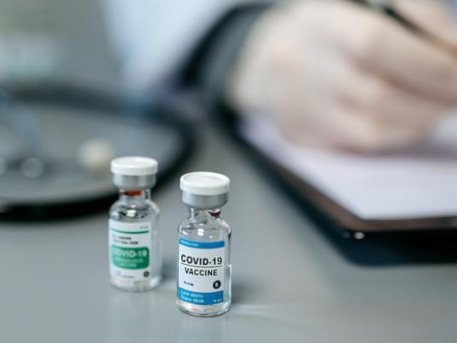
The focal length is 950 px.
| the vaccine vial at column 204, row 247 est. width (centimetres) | 1.4 |
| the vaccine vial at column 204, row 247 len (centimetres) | 4.0 |
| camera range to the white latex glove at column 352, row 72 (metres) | 0.390 |
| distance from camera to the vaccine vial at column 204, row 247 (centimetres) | 26.1 |
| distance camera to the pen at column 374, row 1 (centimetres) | 35.6 |
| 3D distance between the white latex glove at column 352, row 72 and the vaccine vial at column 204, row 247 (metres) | 0.157 |
